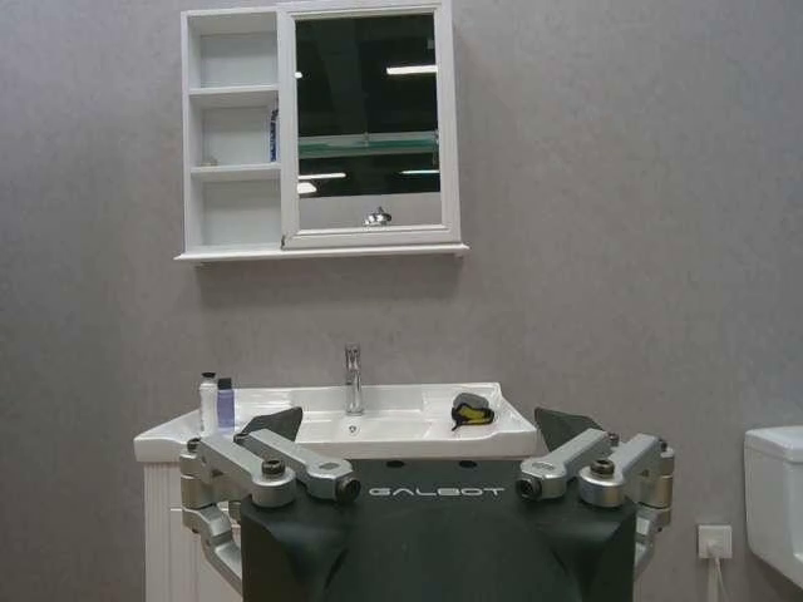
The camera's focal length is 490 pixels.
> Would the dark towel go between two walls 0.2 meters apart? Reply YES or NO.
YES
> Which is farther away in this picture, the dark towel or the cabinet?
cabinet
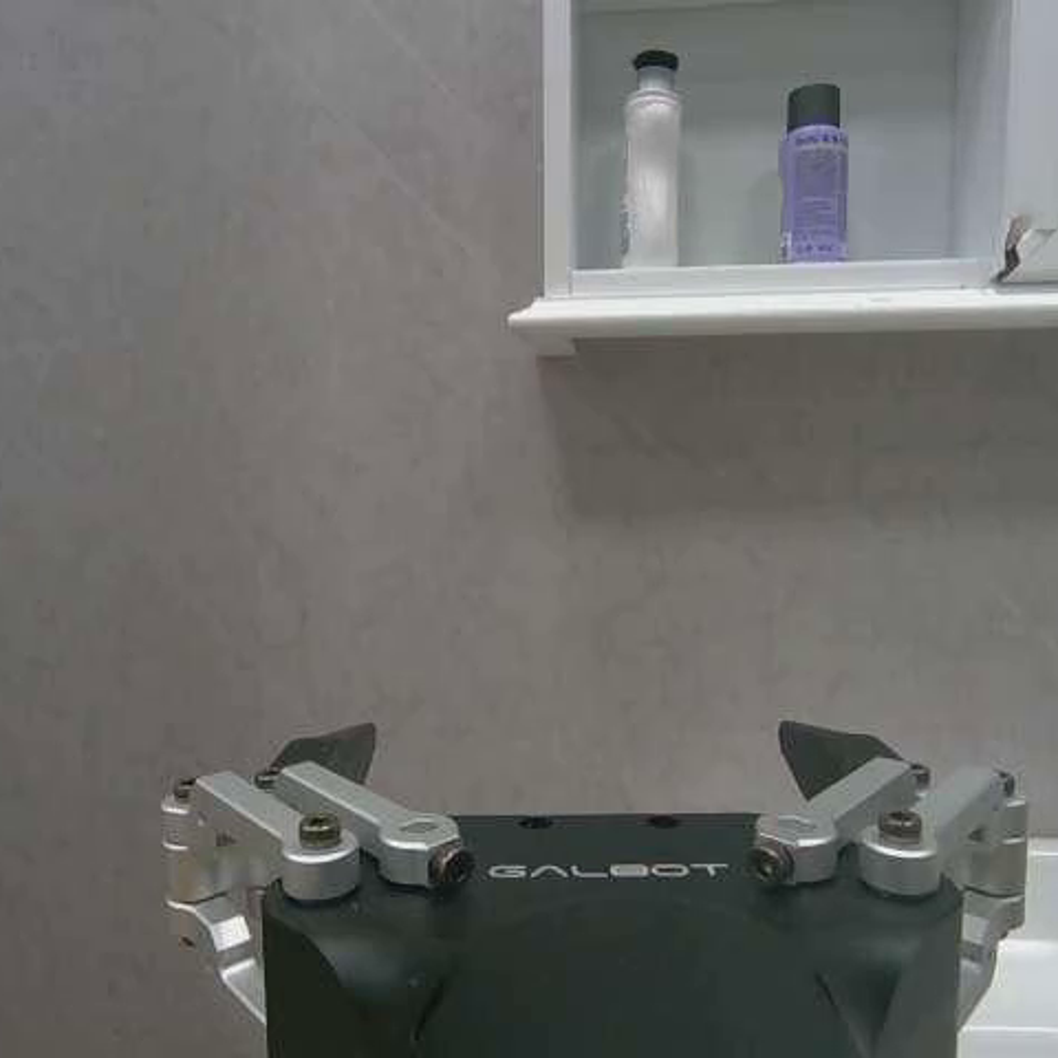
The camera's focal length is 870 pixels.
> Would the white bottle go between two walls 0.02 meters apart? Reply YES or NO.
NO
